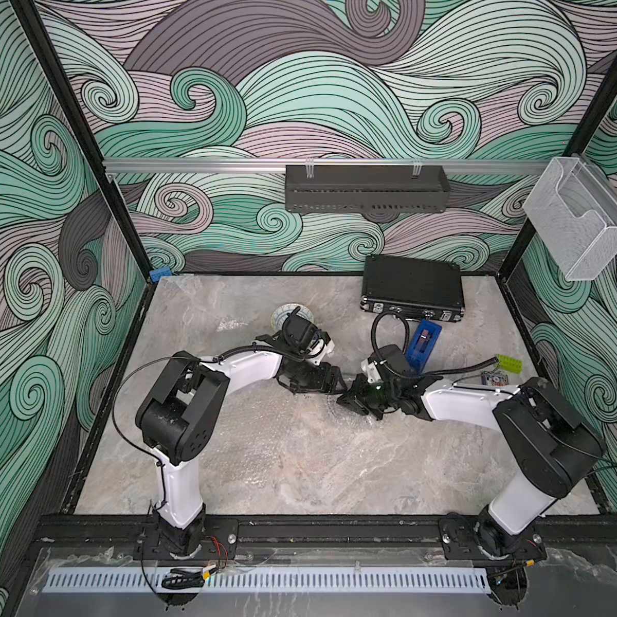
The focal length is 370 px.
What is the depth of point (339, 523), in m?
0.780
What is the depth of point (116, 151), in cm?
96.4
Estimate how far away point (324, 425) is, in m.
0.905
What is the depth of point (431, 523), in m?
0.781
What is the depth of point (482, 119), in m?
0.903
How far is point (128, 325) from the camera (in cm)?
116.4
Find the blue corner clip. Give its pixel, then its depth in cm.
(155, 275), 124.4 cm
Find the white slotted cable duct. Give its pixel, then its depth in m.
(55, 580), 0.708 m
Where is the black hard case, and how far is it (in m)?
(387, 281), 1.162 m
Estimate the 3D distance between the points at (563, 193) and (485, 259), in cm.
32.6
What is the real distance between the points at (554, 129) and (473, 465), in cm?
82.9
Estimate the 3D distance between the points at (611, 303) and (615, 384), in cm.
18.2
